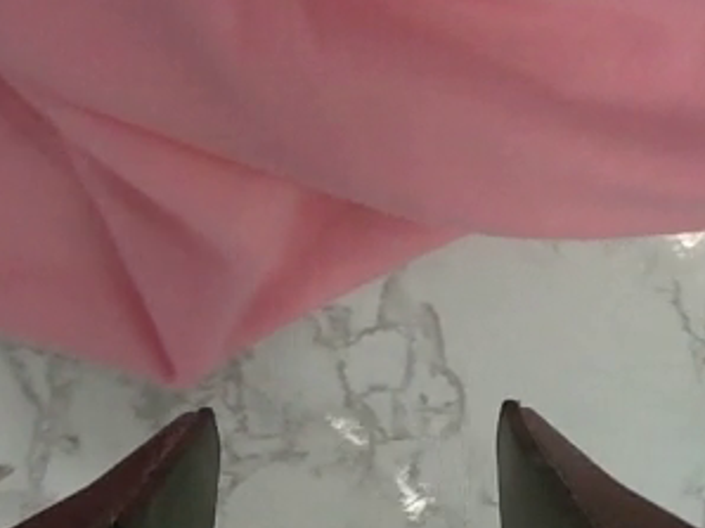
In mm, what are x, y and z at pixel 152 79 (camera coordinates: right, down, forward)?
(-36, -33, 169)

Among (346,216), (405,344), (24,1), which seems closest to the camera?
(24,1)

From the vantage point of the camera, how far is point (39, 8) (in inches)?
6.55

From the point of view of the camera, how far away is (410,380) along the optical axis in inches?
8.56

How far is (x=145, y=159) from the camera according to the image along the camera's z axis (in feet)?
0.577

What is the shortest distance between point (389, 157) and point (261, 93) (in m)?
0.027

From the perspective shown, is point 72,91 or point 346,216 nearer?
point 72,91

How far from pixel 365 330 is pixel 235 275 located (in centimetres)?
3.8

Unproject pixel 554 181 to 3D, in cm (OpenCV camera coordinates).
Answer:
(4.1, -1.7, 18.9)

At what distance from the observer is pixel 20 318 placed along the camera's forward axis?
0.198 meters

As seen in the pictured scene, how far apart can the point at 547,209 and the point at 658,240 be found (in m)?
0.043

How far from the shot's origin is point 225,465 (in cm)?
21.5

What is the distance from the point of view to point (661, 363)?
8.94 inches

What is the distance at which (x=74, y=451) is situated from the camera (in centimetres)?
20.8

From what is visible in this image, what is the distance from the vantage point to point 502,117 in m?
0.183

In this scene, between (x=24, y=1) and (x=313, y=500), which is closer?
(x=24, y=1)

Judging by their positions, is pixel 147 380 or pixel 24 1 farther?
pixel 147 380

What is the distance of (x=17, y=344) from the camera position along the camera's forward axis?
20.1 centimetres

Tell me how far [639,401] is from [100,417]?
0.427 feet

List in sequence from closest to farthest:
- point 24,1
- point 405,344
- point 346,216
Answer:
point 24,1 → point 346,216 → point 405,344

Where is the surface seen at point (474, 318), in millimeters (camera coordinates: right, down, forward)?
(28, 13, 216)

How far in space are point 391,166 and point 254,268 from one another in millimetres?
35

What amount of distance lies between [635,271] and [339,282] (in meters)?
0.073
